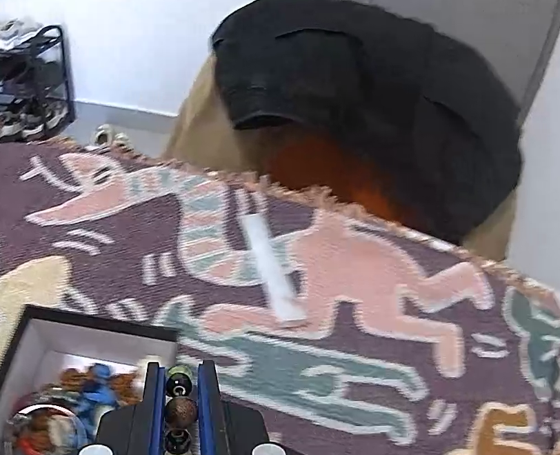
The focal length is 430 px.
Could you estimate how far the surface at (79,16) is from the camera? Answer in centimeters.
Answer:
Roughly 148.6 centimeters
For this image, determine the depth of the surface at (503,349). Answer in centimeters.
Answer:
Roughly 36.7 centimeters
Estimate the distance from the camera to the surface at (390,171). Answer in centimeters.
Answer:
Roughly 57.3 centimeters
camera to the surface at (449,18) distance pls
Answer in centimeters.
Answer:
Roughly 133.0 centimeters
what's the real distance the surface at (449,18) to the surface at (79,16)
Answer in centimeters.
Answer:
Roughly 145.5 centimeters
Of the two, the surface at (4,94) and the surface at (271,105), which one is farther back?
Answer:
The surface at (4,94)
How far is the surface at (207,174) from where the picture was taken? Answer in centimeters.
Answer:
Roughly 43.8 centimeters
